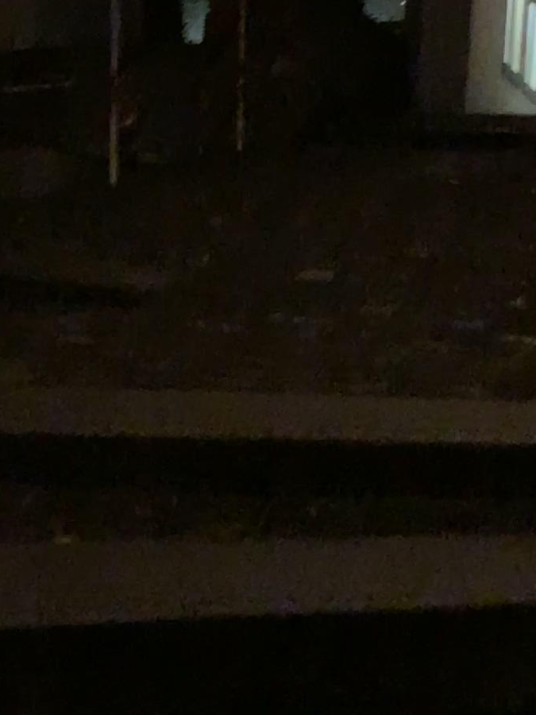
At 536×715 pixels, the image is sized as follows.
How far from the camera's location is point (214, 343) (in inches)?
105

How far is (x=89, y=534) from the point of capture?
5.54ft

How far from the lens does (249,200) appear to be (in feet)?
14.7

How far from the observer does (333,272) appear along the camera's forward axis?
3.42 metres

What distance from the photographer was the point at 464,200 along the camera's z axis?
178 inches

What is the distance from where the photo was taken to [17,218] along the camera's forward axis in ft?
13.6

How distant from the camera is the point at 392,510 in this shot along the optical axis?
1.84 meters
